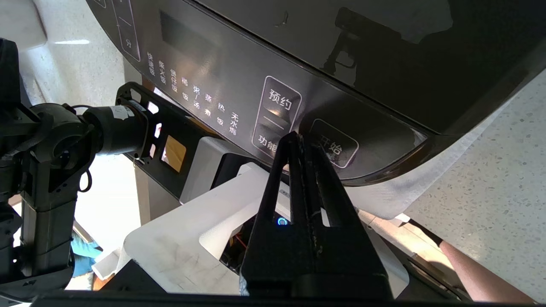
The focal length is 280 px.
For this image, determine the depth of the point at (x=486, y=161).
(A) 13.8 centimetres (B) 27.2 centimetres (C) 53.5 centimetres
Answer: B
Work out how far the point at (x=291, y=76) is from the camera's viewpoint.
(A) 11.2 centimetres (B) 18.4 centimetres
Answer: A
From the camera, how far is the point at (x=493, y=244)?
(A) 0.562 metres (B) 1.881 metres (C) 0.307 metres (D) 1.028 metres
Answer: C
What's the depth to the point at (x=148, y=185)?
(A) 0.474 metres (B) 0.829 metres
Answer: B
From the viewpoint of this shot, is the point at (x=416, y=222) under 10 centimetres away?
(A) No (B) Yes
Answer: A
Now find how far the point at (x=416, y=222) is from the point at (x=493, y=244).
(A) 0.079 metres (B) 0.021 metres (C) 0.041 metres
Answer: A
